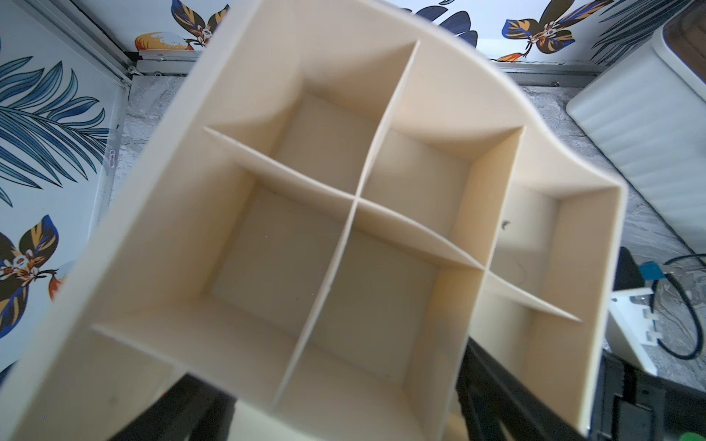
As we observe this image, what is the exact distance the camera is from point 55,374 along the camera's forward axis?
2.55 inches

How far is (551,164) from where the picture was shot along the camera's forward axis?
116 mm

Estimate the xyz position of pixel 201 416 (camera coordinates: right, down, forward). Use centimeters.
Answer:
(-4.1, 5.6, 7.0)

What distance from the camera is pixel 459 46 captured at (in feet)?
0.273

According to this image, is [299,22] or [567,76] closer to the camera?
[299,22]

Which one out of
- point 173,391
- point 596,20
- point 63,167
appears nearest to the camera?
point 173,391

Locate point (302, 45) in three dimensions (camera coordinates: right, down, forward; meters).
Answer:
(-0.019, -0.064, 0.103)

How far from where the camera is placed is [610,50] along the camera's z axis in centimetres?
41.1

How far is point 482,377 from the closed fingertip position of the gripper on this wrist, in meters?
0.046

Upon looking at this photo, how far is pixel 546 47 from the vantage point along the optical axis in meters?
0.409

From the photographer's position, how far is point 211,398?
0.240 feet

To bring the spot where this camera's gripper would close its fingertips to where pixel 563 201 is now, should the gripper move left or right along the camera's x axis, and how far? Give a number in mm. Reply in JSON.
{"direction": "right", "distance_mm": 121}

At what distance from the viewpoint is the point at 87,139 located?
36.3 cm

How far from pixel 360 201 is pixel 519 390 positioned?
6.6cm

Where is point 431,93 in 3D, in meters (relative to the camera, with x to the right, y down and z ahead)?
(0.034, -0.044, 0.101)

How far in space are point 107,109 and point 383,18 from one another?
19.92 inches

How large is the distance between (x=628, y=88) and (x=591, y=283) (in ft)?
1.182

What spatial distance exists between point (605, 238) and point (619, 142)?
1.240 feet

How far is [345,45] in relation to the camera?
0.096m

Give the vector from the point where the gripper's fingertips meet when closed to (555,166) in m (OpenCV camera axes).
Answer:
(0.098, -0.069, 0.021)

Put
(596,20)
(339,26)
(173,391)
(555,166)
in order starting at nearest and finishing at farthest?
(173,391) < (339,26) < (555,166) < (596,20)

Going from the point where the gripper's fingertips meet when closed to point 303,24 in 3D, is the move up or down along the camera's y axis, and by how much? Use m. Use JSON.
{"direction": "up", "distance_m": 0.116}

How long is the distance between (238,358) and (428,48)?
0.120m

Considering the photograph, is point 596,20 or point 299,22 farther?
point 596,20

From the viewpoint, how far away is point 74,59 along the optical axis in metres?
0.342

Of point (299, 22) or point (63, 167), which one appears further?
point (63, 167)

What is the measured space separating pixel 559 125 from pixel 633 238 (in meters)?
0.188
